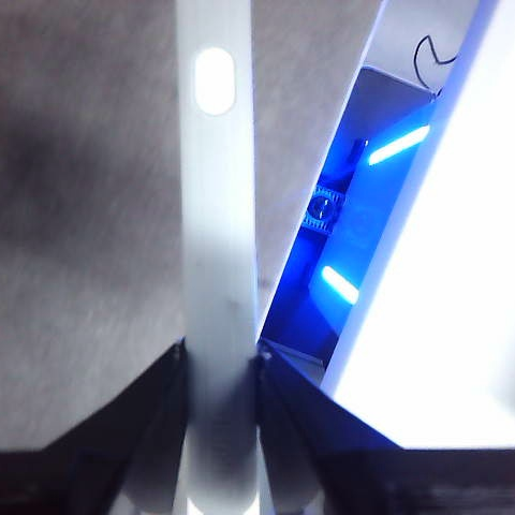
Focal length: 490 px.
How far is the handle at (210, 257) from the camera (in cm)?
11.6
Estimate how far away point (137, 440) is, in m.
0.08
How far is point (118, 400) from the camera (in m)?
0.10
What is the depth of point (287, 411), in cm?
9.2
